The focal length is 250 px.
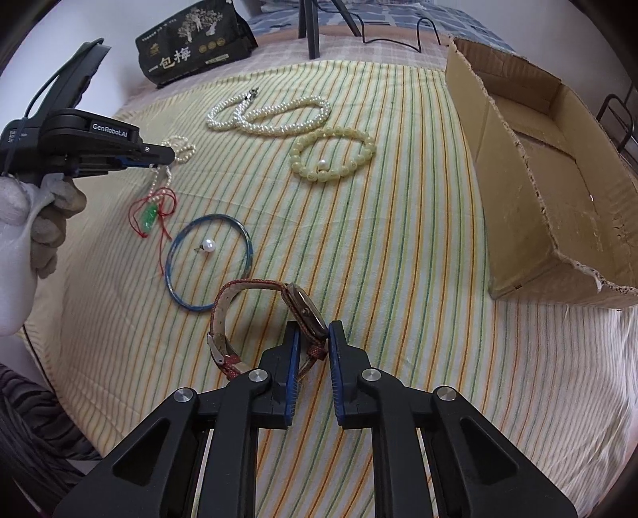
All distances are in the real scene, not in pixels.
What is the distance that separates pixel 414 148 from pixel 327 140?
2.63 inches

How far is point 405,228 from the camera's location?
13.8 centimetres

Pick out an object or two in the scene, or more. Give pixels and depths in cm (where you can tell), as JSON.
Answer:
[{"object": "open cardboard box", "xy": [538, 167]}, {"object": "red-strapped wristwatch", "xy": [305, 309], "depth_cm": 11.4}, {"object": "blue bangle", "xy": [209, 265]}, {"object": "black snack bag", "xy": [191, 48]}, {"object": "thick twisted pearl necklace", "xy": [271, 115]}, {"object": "loose pearl", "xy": [207, 245], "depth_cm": 15.1}]

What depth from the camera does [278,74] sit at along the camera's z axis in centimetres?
24.0

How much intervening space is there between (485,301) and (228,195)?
18.7 cm

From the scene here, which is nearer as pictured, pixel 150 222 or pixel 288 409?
pixel 288 409

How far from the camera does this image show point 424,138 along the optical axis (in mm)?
161

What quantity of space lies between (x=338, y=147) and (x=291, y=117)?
69 mm

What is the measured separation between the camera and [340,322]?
0.115 m

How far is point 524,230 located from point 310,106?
20.8cm

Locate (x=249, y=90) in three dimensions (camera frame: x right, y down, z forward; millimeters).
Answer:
(-78, -211, 235)

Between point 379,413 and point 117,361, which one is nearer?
point 379,413

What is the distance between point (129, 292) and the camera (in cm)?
15.9

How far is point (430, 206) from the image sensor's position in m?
0.140

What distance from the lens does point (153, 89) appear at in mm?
346

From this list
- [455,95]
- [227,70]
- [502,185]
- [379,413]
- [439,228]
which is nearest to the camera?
[379,413]

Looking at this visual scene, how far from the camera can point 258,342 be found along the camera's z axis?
0.130 metres

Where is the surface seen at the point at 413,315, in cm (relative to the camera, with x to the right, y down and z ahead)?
(5.2, 2.7, 12.0)
